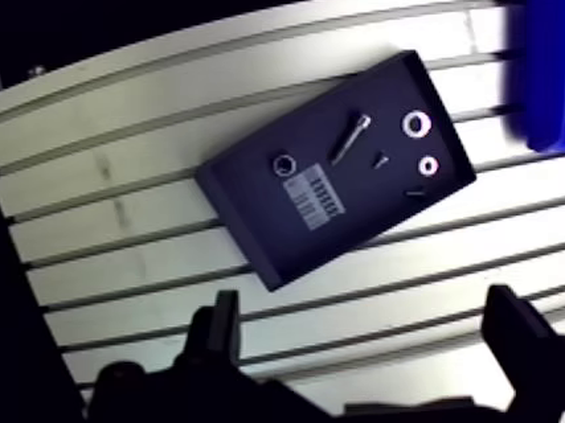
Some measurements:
> Between the washer at pixel <418, 115> and the image centre, which has the larger pixel x-coordinate, the centre or the object?
the object
> If this photo were printed on thin paper and viewed from the back against a light, which side would the washer at pixel <418, 115> be on, left or right?
left
